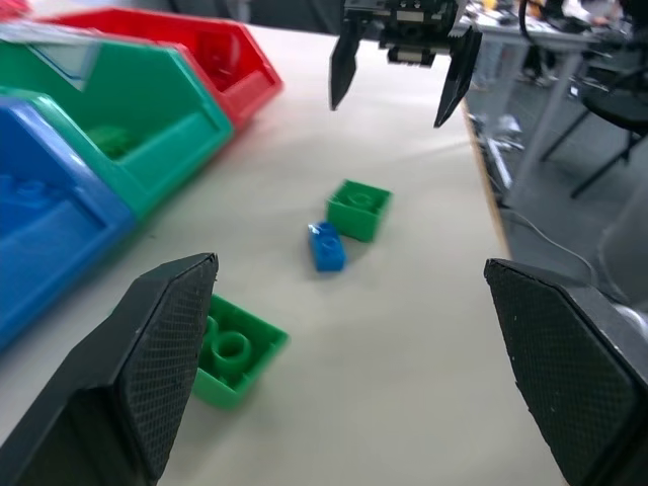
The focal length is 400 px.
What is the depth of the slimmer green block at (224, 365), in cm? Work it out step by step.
True size ≈ 3.5 cm
Opposite edges: (205, 401), (252, 315)
Size in pixels = sqrt((252 - 205)^2 + (401 - 315)^2) = 98 px
Distance from the camera = focal length * true size / size in pixels = 400 * 3.5 / 98 = 14.3 cm
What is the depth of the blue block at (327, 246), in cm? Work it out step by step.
True size ≈ 1.7 cm
Opposite edges: (312, 251), (341, 243)
Size in pixels = sqrt((341 - 312)^2 + (251 - 243)^2) = 30 px
Distance from the camera = focal length * true size / size in pixels = 400 * 1.7 / 30 = 22.7 cm
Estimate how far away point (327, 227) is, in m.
0.235
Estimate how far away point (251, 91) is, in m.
0.339
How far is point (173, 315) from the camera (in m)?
0.074
